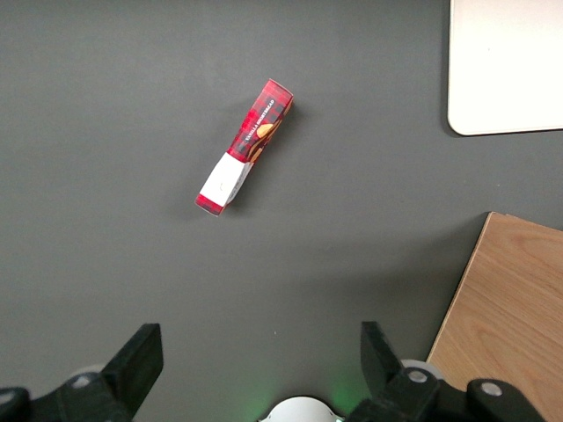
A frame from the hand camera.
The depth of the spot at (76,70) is 56.4 cm.
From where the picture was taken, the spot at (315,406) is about 67.6 cm away.
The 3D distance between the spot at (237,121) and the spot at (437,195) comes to 37.4 cm.
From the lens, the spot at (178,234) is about 62.0 cm away.
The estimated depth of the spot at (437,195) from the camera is 60.5 cm.
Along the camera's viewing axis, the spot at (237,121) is 58.0 cm out.
